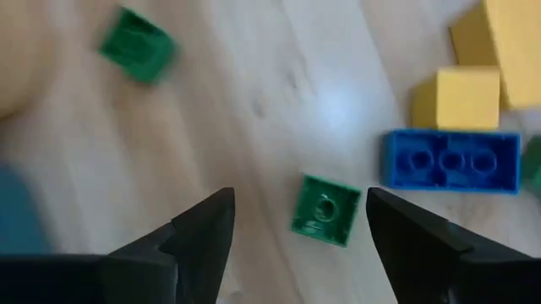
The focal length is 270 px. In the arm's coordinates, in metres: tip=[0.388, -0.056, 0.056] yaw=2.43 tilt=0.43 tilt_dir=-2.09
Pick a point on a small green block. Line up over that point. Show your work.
Small green block: pixel (325, 209)
Where the gripper would land: (300, 191)
Error right in the picture ≈ 0.013 m
Error up in the picture ≈ -0.010 m
Picture right, in the arm's axes = (cos(yaw), sin(yaw)) = (cos(2.43), sin(2.43)) = (-0.757, 0.653)
Picture up, in the arm's axes = (-sin(yaw), cos(yaw)) = (-0.653, -0.757)
Move = error right × picture right + error up × picture up = 0.013 × (-0.757, 0.653) + (-0.010) × (-0.653, -0.757) = (-0.003, 0.016) m
New position = tip + move = (0.388, -0.056) + (-0.003, 0.016) = (0.385, -0.040) m
Length of the move = √((-0.003)² + 0.016²) = 0.016 m
Lined up to begin with (within 0.02 m)? 0.016 < 0.02, so yes
